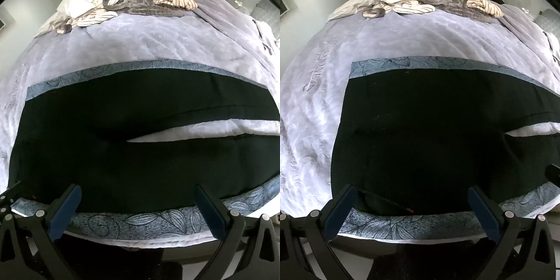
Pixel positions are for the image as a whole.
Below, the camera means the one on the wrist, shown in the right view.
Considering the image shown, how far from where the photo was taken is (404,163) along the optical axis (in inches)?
8.00

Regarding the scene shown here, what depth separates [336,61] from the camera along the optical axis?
0.295 m

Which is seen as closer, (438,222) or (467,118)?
(438,222)

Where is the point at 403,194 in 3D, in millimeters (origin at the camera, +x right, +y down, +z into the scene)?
(-25, 80, 185)

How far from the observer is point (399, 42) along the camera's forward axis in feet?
1.022

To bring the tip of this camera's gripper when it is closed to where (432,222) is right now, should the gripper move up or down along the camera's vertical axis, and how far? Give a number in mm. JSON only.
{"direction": "down", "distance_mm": 77}

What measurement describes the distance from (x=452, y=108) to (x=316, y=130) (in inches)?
11.89

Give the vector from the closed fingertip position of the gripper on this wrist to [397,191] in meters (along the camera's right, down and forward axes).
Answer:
(-0.023, 0.035, 0.057)

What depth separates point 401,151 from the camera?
211 mm

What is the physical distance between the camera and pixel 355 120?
236mm

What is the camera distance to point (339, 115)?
0.819 feet

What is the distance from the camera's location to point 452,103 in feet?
0.793

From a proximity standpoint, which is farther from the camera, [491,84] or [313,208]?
[491,84]

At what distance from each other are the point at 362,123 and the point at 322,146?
10.8 cm

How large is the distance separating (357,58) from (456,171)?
0.376m

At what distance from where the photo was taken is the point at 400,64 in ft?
0.879

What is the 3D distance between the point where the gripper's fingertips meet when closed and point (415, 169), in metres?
0.072

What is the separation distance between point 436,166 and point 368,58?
324mm

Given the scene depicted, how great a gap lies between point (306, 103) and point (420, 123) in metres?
0.323

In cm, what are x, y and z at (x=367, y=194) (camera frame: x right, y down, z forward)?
(-8.1, 8.3, 18.2)

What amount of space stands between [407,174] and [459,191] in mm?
87

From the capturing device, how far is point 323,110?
25.2cm

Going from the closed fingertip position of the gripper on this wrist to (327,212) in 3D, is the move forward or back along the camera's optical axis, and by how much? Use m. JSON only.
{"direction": "back", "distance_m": 0.067}

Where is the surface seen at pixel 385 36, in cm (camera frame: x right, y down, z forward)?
(-10.1, -33.2, 32.1)

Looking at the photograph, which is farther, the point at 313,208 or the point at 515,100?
the point at 515,100
